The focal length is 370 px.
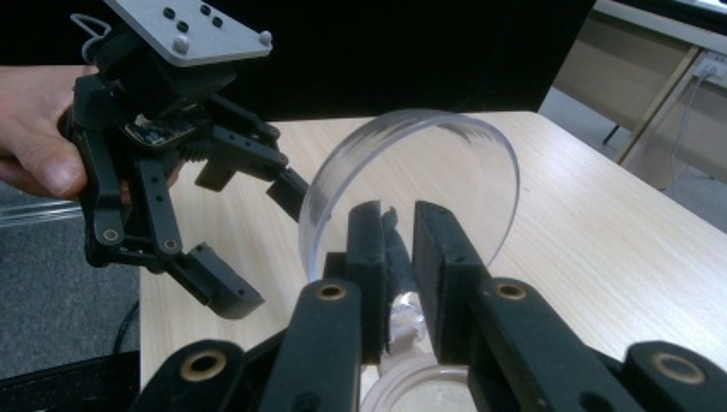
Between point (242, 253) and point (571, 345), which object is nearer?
point (571, 345)

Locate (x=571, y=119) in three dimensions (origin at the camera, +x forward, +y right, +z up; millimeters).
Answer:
(1864, 1051, 436)

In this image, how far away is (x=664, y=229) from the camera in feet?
1.35

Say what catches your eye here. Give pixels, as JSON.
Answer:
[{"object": "clear round lid", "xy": [412, 182]}]

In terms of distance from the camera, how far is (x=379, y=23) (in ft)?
2.57

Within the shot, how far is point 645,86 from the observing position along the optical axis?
1263 millimetres

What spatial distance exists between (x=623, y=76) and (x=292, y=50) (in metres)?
1.22

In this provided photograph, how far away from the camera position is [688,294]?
33.4cm

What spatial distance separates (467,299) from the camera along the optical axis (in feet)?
0.24

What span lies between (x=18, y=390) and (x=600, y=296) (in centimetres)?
54.5

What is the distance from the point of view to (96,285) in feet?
3.37

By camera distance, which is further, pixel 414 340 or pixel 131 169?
pixel 131 169

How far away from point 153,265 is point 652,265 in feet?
1.39

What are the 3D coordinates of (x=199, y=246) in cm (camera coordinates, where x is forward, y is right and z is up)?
(16.8, -7.4, -1.8)

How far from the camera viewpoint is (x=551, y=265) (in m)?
0.34

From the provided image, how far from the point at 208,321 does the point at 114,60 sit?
16.2 centimetres

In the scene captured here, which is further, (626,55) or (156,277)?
(626,55)

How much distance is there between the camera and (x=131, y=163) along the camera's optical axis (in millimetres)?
173
